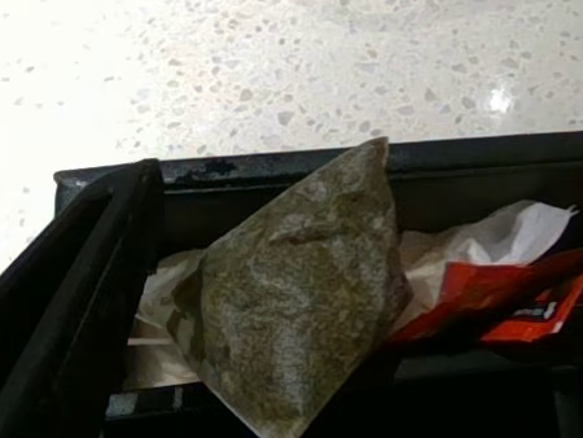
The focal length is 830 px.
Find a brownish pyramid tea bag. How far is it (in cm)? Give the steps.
Position in the image: (290, 299)
Endpoints: (212, 391), (388, 186)
Span in pixels = sqrt((388 - 212)^2 + (391 - 186)^2) = 270 px
Physical span ≈ 4.2 cm
Depth = focal length * physical span / span in pixels = 830 * 4.2 / 270 = 12.9 cm
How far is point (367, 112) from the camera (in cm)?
26.2
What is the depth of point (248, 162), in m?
0.146
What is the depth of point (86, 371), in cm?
9.3
